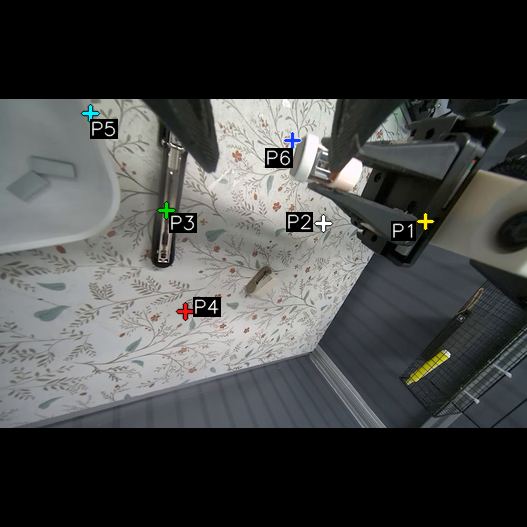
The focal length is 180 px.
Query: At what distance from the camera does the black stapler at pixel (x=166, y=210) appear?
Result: 22.5 cm
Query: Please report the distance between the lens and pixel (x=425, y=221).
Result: 13.4 cm
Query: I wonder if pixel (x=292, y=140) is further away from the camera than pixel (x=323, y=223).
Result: No
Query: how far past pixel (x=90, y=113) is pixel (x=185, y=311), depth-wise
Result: 20.8 cm
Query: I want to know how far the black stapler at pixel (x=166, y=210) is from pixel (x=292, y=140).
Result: 21.4 cm
